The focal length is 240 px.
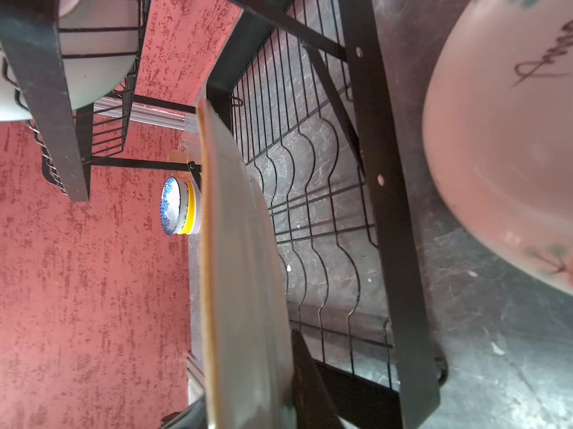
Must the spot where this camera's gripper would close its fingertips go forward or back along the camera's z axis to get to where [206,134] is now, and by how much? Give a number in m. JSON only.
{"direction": "back", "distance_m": 0.028}

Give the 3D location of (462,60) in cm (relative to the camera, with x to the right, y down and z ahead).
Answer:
(11.2, -9.3, 16.3)

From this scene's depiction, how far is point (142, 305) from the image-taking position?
686 millimetres

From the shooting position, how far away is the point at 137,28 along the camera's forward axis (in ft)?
0.52

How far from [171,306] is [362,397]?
2.260 ft

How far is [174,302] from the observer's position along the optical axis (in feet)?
2.44

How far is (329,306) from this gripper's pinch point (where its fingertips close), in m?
0.20

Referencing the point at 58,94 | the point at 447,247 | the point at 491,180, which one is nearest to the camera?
the point at 58,94

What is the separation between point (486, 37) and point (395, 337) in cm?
18.2

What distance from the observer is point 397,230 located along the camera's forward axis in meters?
0.17

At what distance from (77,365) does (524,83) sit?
90.3 centimetres

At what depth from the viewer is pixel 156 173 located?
2.524 ft

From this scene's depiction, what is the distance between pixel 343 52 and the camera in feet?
0.59

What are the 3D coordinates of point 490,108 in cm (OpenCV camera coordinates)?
(12.5, -6.2, 15.9)

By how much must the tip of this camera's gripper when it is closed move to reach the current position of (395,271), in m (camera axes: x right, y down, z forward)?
(0.079, -0.014, 0.069)

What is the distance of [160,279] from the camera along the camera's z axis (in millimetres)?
728

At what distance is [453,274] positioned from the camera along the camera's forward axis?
0.19m

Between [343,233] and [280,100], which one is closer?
[343,233]

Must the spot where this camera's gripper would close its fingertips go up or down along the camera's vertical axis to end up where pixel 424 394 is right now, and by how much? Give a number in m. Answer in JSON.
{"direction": "down", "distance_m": 0.057}

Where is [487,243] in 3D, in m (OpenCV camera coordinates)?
(0.119, 0.016, 0.155)

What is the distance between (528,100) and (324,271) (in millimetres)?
207

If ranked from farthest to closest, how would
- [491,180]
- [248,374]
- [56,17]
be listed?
1. [491,180]
2. [56,17]
3. [248,374]

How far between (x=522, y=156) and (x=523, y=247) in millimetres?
50

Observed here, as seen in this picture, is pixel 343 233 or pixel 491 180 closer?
pixel 491 180

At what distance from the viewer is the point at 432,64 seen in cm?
19.9

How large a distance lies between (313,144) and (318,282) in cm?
15.7
